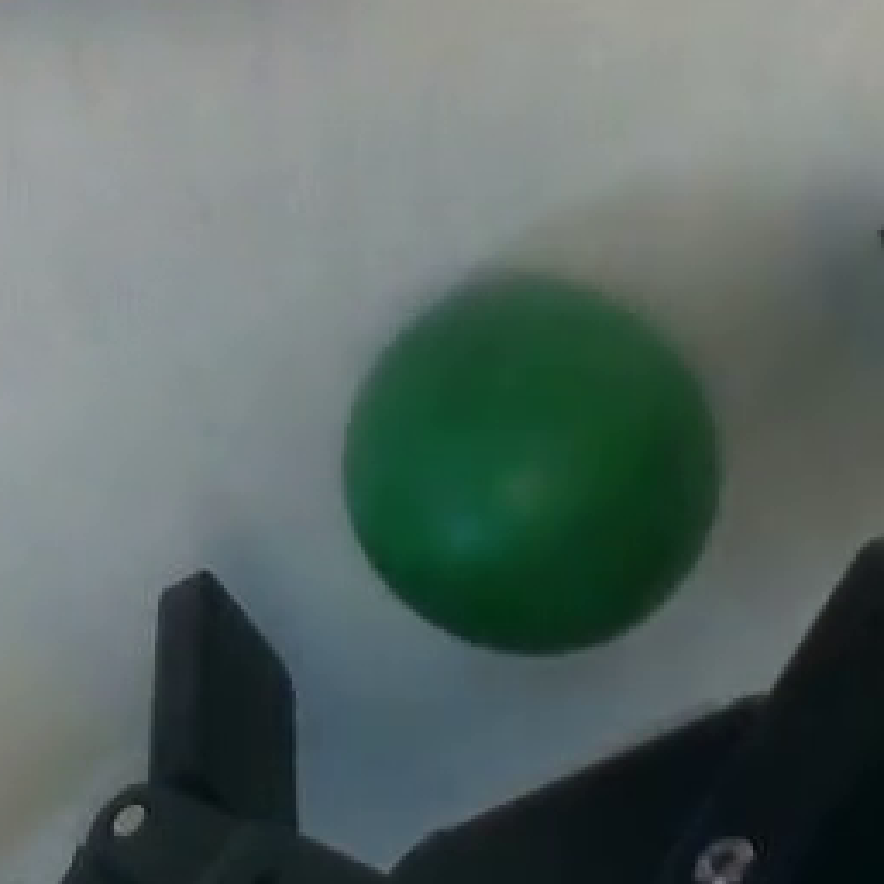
How wide does the green ball @ column 531, row 448 measure in cm?
4.2 centimeters.
